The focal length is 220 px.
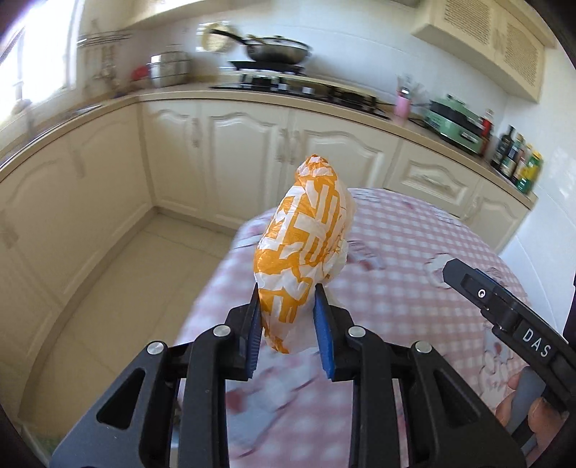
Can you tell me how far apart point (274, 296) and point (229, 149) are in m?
0.928

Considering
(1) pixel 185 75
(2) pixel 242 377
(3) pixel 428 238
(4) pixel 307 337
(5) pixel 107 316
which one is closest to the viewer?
(2) pixel 242 377

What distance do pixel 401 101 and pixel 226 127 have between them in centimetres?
89.3

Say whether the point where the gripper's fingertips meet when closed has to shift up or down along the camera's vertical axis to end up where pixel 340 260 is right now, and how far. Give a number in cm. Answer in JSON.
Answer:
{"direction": "up", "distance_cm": 2.0}

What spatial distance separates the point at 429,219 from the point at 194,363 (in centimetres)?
44.3

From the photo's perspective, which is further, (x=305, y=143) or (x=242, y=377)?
(x=305, y=143)

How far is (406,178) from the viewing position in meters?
0.775

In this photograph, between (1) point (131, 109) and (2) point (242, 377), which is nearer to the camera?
(2) point (242, 377)

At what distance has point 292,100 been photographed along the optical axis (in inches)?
27.68

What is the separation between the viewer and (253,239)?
0.272 metres

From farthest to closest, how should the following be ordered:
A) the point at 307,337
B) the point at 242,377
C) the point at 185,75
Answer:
the point at 185,75 > the point at 307,337 > the point at 242,377

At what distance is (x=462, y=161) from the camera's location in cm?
63.8

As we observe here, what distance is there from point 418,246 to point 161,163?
4.071 feet

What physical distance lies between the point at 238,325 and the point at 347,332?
44 mm

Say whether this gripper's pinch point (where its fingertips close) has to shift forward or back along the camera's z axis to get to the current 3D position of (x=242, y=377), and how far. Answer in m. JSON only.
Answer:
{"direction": "back", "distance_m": 0.066}

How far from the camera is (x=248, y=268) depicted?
0.237 m

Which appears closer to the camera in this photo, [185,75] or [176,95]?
[176,95]

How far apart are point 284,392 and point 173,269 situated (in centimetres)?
107.1

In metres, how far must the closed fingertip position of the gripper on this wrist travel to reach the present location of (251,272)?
0.110

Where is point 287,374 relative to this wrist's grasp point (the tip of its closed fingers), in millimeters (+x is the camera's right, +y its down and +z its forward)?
(0, 82, 29)

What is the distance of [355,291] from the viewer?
23.3cm

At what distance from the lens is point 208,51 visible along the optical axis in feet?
3.418

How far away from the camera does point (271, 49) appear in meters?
0.747

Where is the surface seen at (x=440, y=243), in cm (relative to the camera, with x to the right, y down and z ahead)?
(26.5, 1.6, 32.0)

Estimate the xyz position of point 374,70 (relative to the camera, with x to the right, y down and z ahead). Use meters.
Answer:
(0.493, -0.936, 0.945)

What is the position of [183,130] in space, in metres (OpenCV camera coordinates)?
(-0.495, -0.493, 0.884)

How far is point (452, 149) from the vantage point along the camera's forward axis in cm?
64.0
